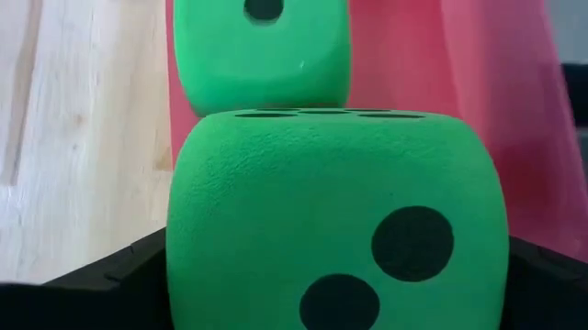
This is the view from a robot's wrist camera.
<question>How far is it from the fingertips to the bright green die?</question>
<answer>5.0 centimeters</answer>
